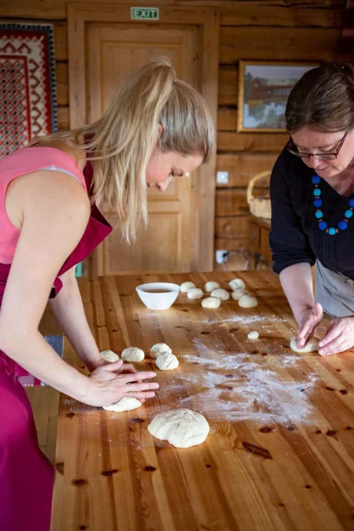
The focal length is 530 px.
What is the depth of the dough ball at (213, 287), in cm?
200.0
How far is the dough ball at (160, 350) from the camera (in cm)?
143.7
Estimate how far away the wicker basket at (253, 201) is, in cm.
403.9
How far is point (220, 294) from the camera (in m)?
1.911
